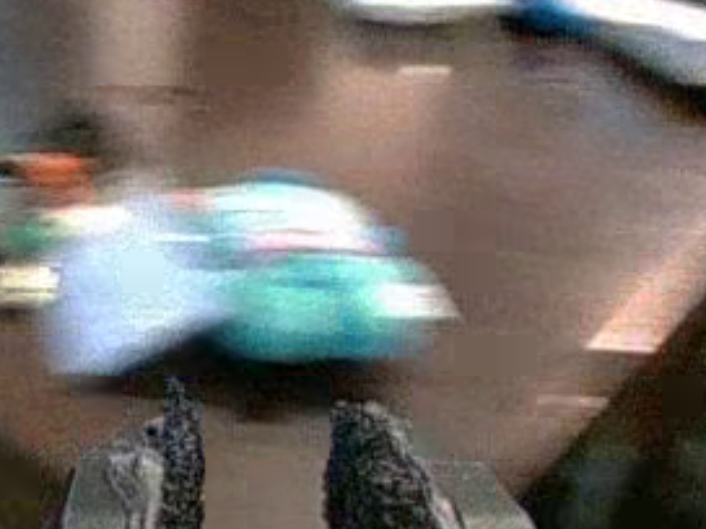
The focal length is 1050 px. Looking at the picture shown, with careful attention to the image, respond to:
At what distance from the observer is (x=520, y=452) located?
31.7cm

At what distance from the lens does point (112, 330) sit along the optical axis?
32.5 cm

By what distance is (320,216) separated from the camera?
0.372 m

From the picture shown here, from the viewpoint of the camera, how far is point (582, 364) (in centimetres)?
36.9

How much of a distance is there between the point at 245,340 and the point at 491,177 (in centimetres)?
21.6

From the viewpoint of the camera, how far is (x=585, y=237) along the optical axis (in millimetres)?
460

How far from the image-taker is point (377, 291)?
338 millimetres

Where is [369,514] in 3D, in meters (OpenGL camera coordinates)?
(0.001, -0.022, -0.094)

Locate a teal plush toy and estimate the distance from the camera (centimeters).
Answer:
(307,296), 32.9 centimeters

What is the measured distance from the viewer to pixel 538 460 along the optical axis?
318 mm

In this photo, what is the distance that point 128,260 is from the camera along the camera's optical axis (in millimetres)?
351

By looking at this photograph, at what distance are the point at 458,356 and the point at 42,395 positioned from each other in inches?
5.40

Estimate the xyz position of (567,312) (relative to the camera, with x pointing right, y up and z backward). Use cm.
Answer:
(7.5, -1.8, -39.9)

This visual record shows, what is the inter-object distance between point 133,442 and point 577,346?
299 mm
